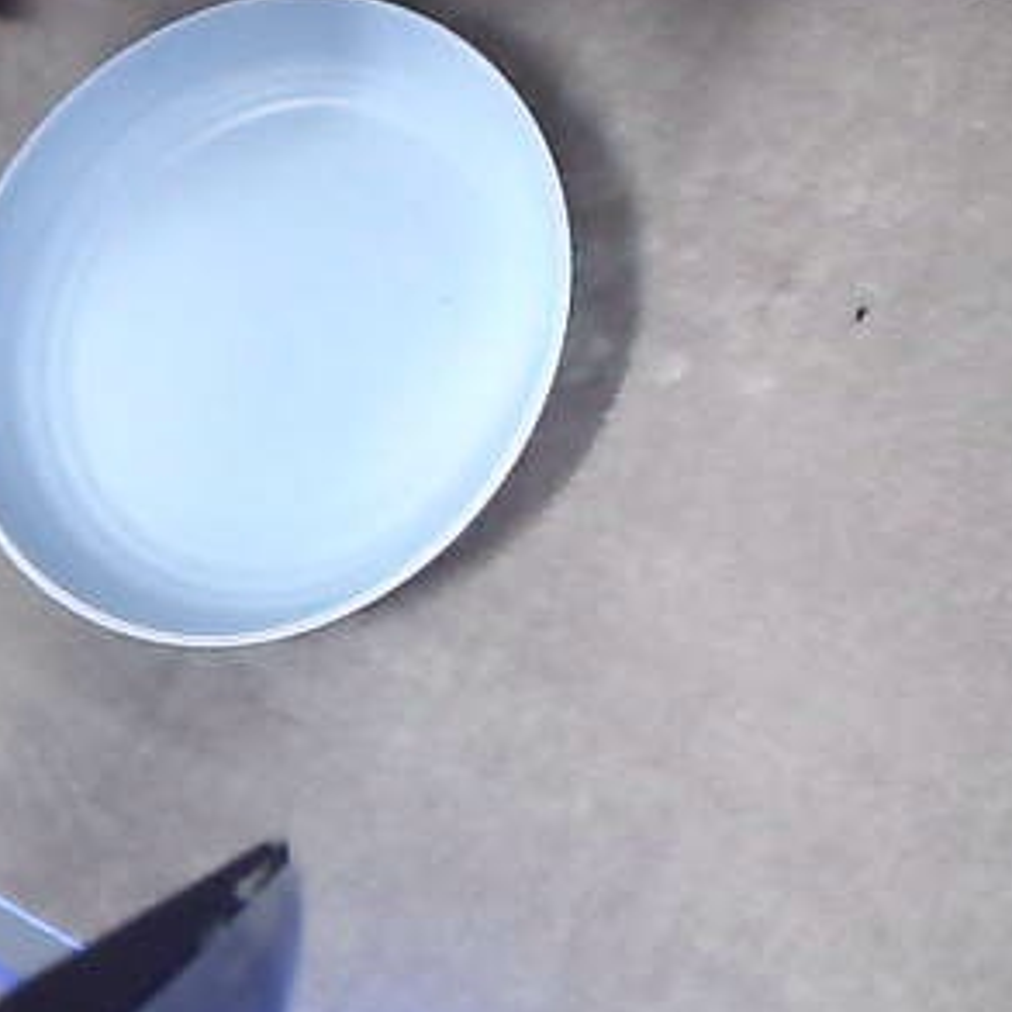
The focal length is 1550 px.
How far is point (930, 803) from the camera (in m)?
0.40
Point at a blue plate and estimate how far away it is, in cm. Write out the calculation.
Location: (264, 316)
Opposite edges: (15, 563), (503, 74)
Size in the image = √((503 - 15)² + (563 - 74)²) = 691 px
Real size ≈ 20.0 cm
Depth = focal length · real size / size in the image = 1550 · 20.0 / 691 = 44.9 cm
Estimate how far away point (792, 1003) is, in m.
0.40
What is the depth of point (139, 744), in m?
0.46
